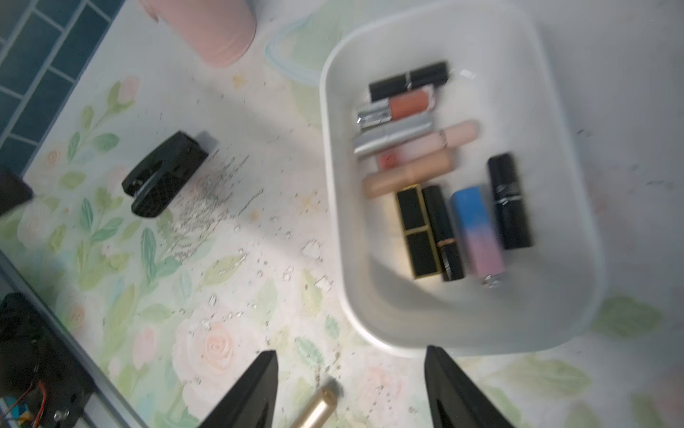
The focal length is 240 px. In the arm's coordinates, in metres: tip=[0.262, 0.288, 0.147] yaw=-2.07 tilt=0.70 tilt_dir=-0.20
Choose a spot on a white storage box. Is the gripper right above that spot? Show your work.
White storage box: at (325, 111)
Spot straight below the gripper: (381, 310)
Offset right in the image ≈ -0.035 m
Offset up in the image ≈ 0.153 m
Image right, in the arm's axes = (cos(yaw), sin(yaw)) = (cos(-2.07), sin(-2.07)) = (-0.479, -0.878)
Image up, in the arm's axes = (-sin(yaw), cos(yaw)) = (0.878, -0.479)
Move = offset right · image right + offset up · image up = -0.035 · (-0.479, -0.878) + 0.153 · (0.878, -0.479) = (0.151, -0.043) m
New position = tip + move = (0.262, 0.288) + (0.151, -0.043) = (0.413, 0.245) m
Distance to move = √(0.151² + (-0.043)²) = 0.157 m
Lined up (within 0.02 m)? 0.157 ≥ 0.02, so no
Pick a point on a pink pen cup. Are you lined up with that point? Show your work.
Pink pen cup: at (214, 29)
Spot straight below the gripper: (381, 310)
Offset right in the image ≈ -0.184 m
Offset up in the image ≈ 0.290 m
Image right, in the arm's axes = (cos(yaw), sin(yaw)) = (cos(-2.07), sin(-2.07)) = (-0.479, -0.878)
Image up, in the arm's axes = (-sin(yaw), cos(yaw)) = (0.878, -0.479)
Move = offset right · image right + offset up · image up = -0.184 · (-0.479, -0.878) + 0.290 · (0.878, -0.479) = (0.343, 0.023) m
New position = tip + move = (0.262, 0.288) + (0.343, 0.023) = (0.605, 0.311) m
Distance to move = √(0.343² + 0.023²) = 0.344 m
Lined up (within 0.02 m)? 0.344 ≥ 0.02, so no
